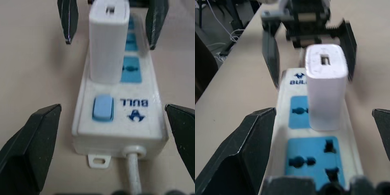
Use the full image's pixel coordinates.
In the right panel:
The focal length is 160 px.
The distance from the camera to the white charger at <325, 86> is 91 mm.
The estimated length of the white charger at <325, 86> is 59 mm.
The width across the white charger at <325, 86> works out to 22 mm.
